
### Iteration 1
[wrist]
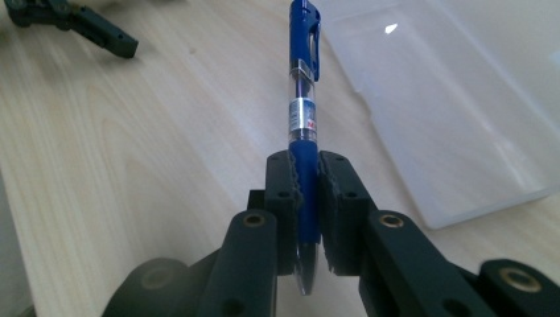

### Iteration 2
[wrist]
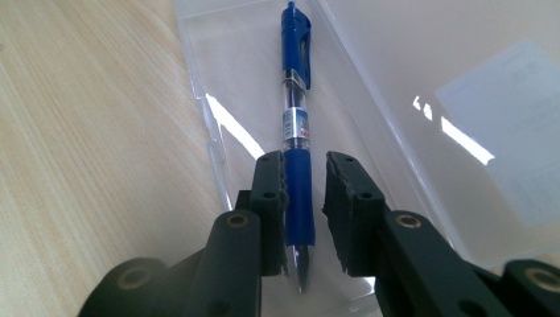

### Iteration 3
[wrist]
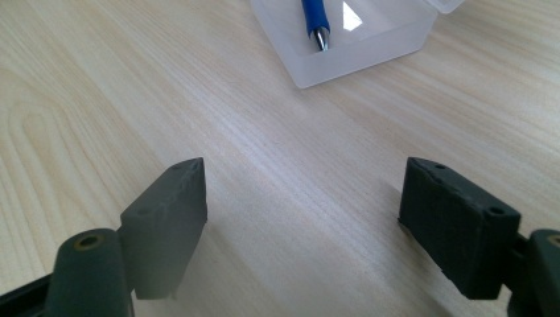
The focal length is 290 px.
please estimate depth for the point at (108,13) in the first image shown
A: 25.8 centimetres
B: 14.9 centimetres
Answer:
A: 25.8 centimetres
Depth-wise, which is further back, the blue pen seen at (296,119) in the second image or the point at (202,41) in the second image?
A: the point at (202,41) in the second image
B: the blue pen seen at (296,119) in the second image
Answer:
A: the point at (202,41) in the second image
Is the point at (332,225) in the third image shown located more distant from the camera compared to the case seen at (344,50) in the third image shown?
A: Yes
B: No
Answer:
B: No
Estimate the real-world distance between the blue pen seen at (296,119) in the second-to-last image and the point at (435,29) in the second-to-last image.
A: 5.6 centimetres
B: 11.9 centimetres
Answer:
B: 11.9 centimetres
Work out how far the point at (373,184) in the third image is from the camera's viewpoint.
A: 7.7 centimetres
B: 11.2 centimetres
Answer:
B: 11.2 centimetres
